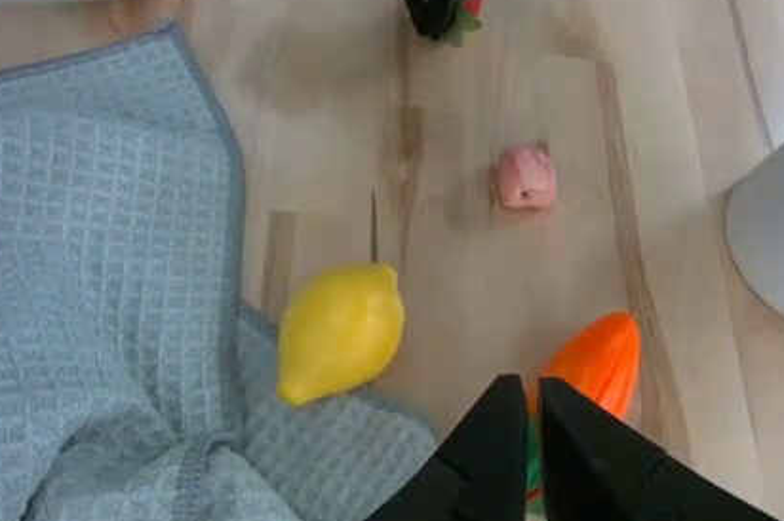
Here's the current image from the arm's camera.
what's the camera-frame offset from the yellow lemon at (343, 318) to the grey cloth at (84, 419) (left/right, up/down, forward/back)? Use centimetres. Round it. Positive means right and down and forward. Return JSON.
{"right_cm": -6, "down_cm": 3, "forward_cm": -5}
Does the yellow lemon at (343, 318) measure more than 8.6cm in width? Return JSON.
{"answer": false}
